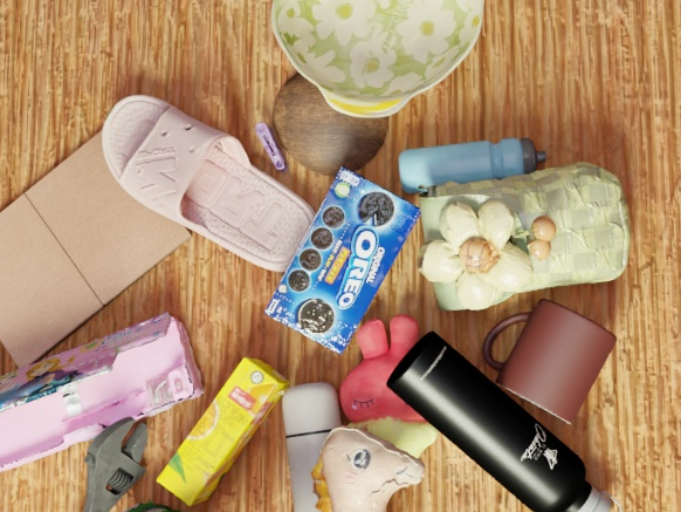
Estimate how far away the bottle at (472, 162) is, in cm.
96.5
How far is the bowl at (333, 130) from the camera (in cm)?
100.2
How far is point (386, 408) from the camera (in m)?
0.923
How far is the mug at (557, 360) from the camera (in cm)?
92.1
